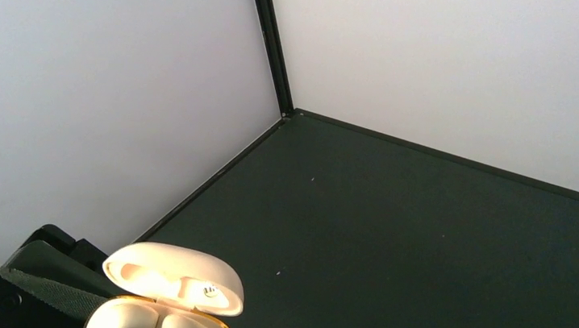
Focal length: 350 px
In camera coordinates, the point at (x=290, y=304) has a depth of 54.6 centimetres.
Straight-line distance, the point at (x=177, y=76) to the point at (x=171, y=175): 21.8 centimetres.
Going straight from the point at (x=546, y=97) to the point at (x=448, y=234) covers 25.8 centimetres.
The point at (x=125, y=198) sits 69.8 centimetres from the camera.
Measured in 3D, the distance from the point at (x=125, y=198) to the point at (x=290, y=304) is 40.1 centimetres.
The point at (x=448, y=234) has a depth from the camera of 59.4 centimetres.
